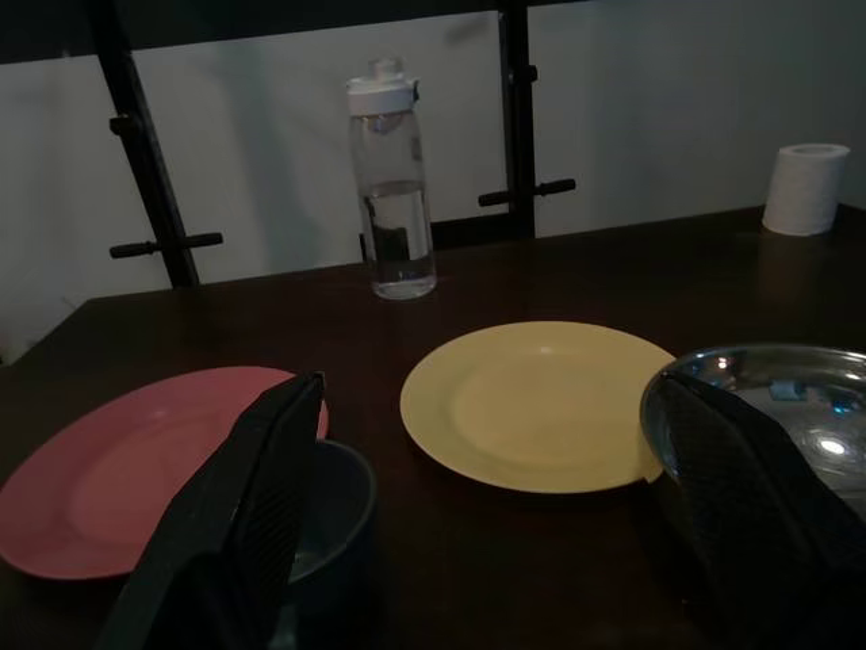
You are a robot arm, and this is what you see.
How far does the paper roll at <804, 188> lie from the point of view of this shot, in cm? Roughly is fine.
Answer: Approximately 63 cm.
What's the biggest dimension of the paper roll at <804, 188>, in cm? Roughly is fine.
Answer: Approximately 11 cm.
